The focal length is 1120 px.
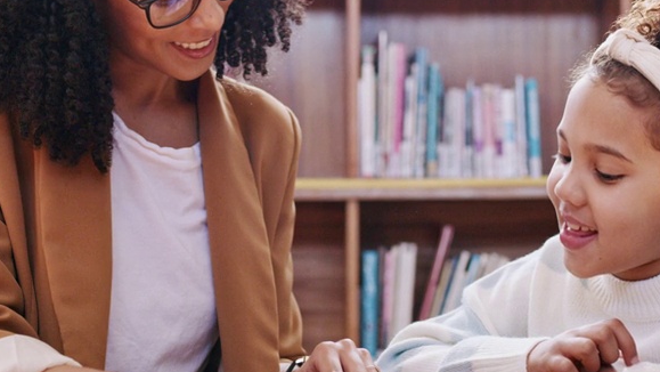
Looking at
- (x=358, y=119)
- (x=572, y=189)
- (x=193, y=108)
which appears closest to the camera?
(x=572, y=189)

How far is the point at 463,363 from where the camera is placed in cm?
115

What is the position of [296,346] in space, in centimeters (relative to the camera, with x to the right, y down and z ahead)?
(-4, 21, 146)

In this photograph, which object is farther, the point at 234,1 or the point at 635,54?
the point at 234,1

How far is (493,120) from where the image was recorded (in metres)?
2.85

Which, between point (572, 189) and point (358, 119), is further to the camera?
point (358, 119)

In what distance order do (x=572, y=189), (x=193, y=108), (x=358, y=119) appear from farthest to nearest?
1. (x=358, y=119)
2. (x=193, y=108)
3. (x=572, y=189)

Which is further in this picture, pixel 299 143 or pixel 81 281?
pixel 299 143

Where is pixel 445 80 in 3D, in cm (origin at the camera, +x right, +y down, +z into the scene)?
(31, -29, 304)

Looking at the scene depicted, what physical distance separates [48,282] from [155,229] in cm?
20

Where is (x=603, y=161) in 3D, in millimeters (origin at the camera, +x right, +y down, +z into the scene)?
(299, -27, 1225)

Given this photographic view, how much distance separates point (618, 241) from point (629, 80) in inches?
7.1

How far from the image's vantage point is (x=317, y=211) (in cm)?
299

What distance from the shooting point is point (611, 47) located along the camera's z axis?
1277mm

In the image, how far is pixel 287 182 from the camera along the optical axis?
153 cm

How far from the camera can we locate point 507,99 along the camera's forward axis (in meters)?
2.84

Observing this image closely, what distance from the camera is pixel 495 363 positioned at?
1120mm

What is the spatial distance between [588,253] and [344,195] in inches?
58.1

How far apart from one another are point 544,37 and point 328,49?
0.59 metres

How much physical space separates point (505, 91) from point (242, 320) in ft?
5.38

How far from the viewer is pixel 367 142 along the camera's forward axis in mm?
2776

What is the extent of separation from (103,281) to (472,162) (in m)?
1.69

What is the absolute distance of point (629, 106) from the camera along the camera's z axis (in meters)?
1.23
